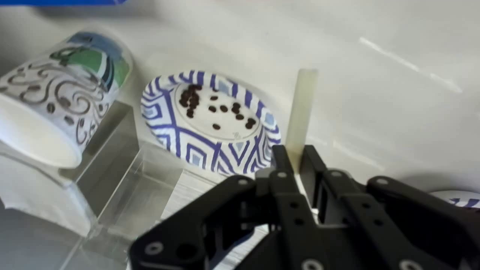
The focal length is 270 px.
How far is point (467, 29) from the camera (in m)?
0.185
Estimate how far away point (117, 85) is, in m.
0.269
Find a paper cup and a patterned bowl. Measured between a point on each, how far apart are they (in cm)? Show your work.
Paper cup: pixel (59, 91), depth ≈ 21.3 cm
Patterned bowl: pixel (212, 123), depth ≈ 33.0 cm
Gap in the image plane ≈ 10.8 cm
Depth gap = 33.0 − 21.3 = 11.7 cm
Distance = √(gap in the image plane² + depth gap²) = √(10.8² + 11.7²) = 15.9 cm
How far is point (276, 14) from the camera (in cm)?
21.3
